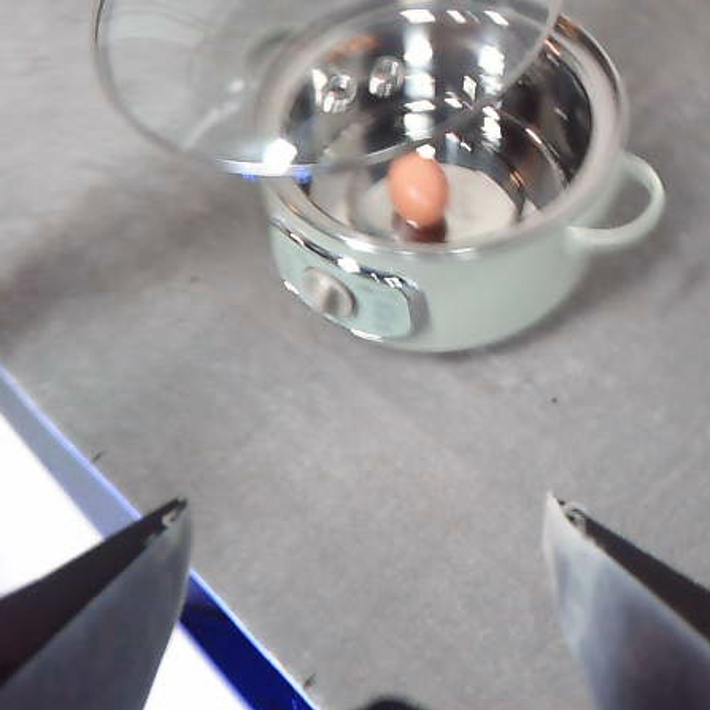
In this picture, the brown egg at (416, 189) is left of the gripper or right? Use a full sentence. Aligning the TCP with the brown egg at (416, 189) requires a shift to the right.
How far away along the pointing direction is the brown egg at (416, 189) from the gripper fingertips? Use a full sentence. Measured along the approach axis, the fingertips are short of the brown egg at (416, 189) by 0.402 m.
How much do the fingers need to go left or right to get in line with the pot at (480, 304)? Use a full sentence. The sideways correction needed to align the end effector with the pot at (480, 304) is 0.063 m right.
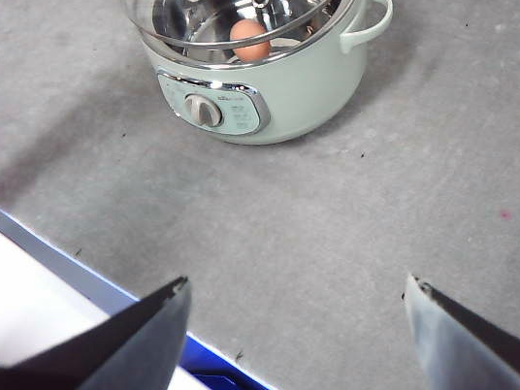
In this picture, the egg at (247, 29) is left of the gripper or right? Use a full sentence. Aligning the TCP with the egg at (247, 29) requires a shift to the left.
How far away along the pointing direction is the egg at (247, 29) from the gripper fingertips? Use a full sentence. Measured along the approach axis, the fingertips are short of the egg at (247, 29) by 0.411 m.
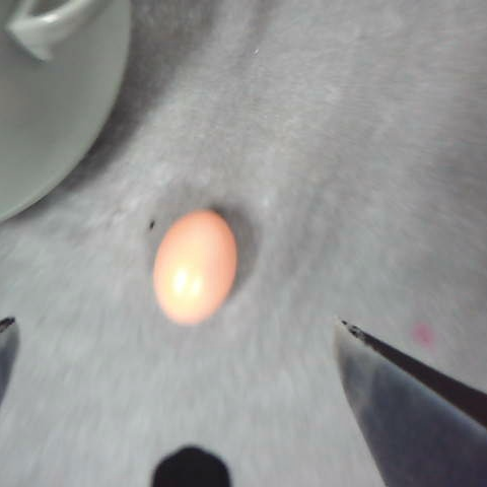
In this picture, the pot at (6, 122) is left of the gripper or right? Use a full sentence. Aligning the TCP with the pot requires a shift to the left.
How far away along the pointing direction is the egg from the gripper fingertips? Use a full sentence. Measured along the approach axis, the fingertips are short of the egg by 0.106 m.
